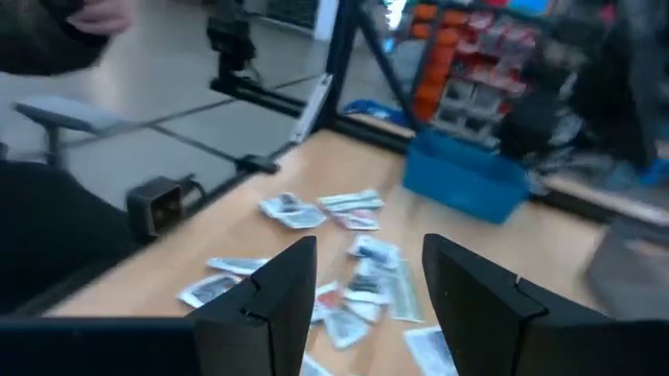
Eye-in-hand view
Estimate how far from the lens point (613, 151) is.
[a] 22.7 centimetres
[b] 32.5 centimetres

a

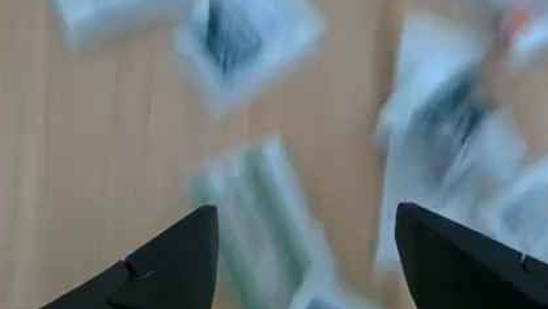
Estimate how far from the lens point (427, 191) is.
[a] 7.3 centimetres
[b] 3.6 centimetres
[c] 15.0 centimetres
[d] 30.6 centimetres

c

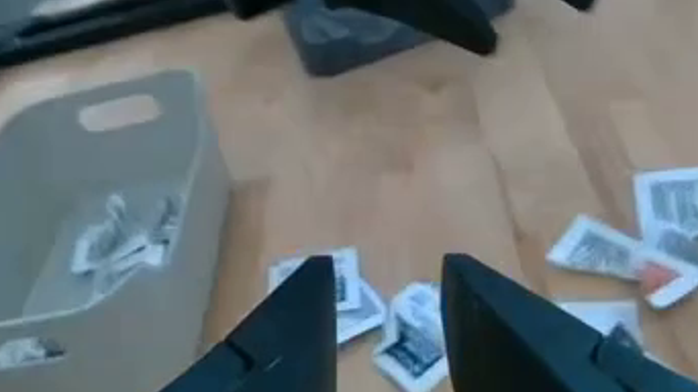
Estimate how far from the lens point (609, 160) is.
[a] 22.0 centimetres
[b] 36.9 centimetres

b

